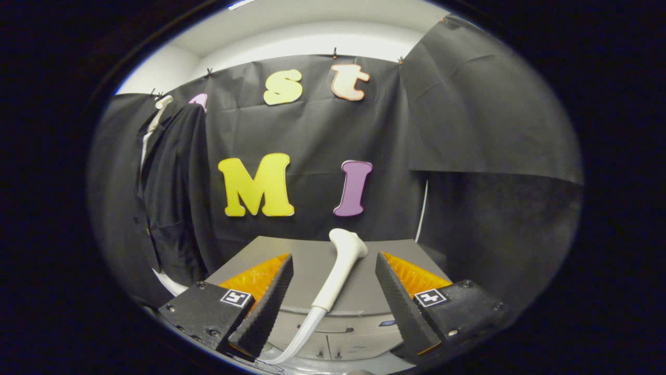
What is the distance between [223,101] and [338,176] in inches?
31.93

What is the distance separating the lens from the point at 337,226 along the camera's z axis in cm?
75.5

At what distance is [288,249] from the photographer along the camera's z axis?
43.2cm

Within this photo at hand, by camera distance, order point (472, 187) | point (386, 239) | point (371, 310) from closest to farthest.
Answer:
1. point (371, 310)
2. point (472, 187)
3. point (386, 239)

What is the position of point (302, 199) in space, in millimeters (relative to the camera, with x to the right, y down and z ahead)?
(-156, 45, 722)

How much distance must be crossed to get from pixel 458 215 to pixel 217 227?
109.0 centimetres

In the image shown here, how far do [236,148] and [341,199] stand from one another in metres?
0.569

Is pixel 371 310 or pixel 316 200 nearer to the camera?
pixel 371 310

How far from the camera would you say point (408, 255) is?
37.9cm

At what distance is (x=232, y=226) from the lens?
2.302 ft

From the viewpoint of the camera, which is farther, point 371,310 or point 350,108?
point 350,108

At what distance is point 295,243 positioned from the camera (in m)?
0.472

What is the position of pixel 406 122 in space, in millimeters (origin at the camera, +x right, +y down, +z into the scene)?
(310, -348, 653)

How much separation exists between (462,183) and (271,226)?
811mm

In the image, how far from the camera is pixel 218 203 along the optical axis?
68.1 cm

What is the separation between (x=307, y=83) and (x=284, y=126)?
0.948ft

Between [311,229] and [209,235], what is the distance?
579 mm

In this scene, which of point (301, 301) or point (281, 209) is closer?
point (301, 301)

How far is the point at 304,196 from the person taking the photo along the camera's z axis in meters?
0.722

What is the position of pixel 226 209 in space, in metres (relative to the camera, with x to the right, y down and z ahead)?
(-0.550, 0.107, 0.687)

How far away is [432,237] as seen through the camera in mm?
613

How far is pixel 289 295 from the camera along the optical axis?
235 millimetres

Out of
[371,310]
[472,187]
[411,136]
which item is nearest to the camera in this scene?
[371,310]
